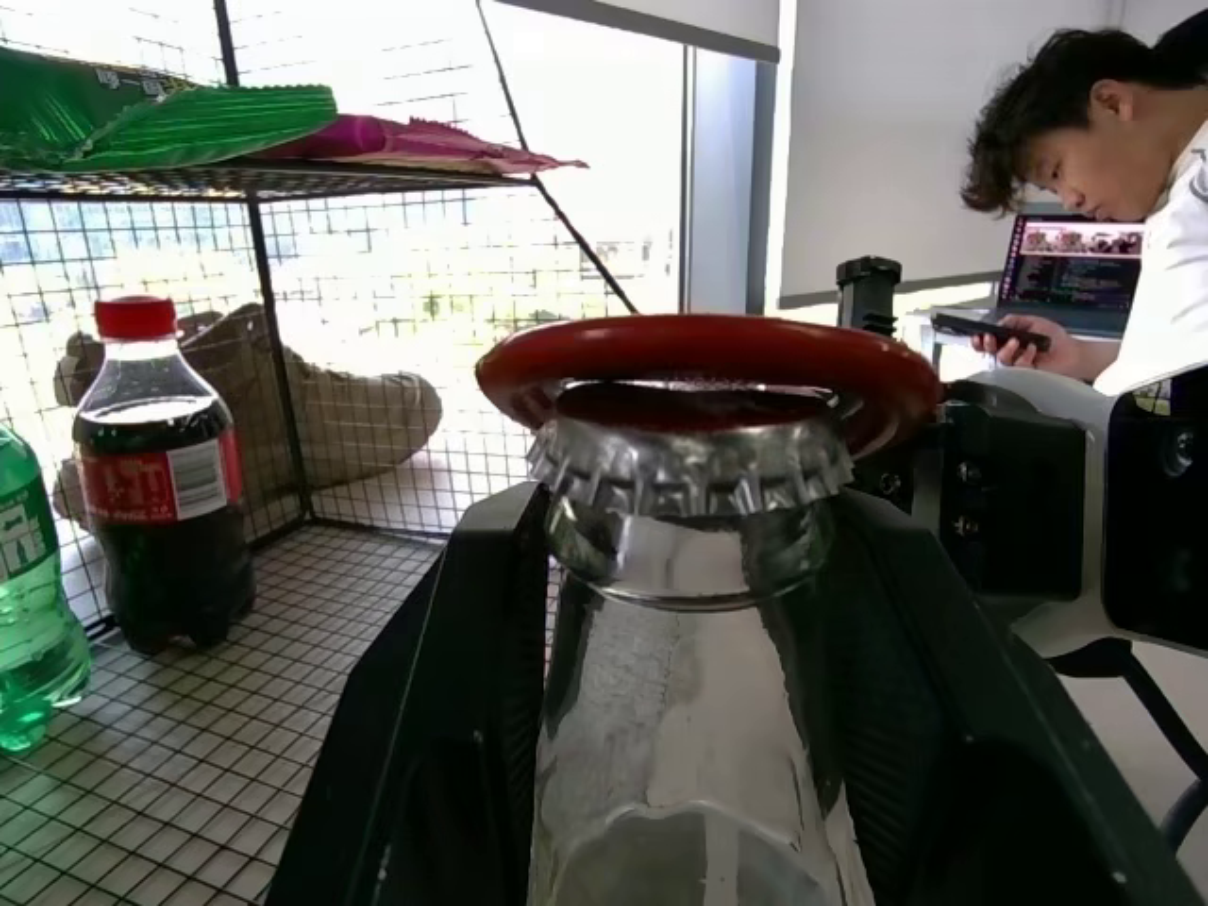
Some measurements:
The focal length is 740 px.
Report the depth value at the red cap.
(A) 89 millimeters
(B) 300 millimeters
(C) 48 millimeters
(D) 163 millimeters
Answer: (B)
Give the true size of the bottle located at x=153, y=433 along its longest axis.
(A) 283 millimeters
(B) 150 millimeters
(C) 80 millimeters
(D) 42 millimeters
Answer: (B)
